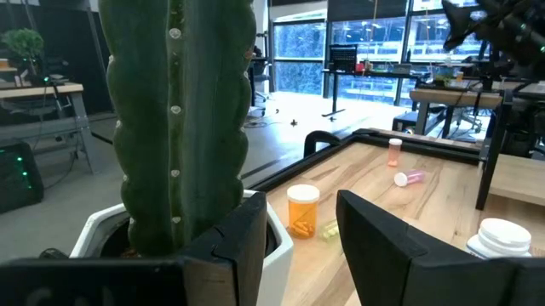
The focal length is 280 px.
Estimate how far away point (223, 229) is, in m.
0.072
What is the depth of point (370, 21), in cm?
401.0
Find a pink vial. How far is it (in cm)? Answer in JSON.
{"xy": [413, 177], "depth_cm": 57.4}
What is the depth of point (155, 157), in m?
0.144
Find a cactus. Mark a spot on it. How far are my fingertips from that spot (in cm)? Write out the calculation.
Where the fingertips would meet: at (301, 203), depth ≈ 11.0 cm
Cactus: at (180, 41), depth ≈ 10.9 cm
Forward = object depth − fingertip depth = 10.9 − 11.0 = -0.1 cm
Right of the fingertips ≈ -4.8 cm
Down from the fingertips ≈ -6.4 cm
Straight-line distance = √(forward² + right² + down²) = √((-0.1)² + (-4.8)² + (-6.4)²) = 8.0 cm
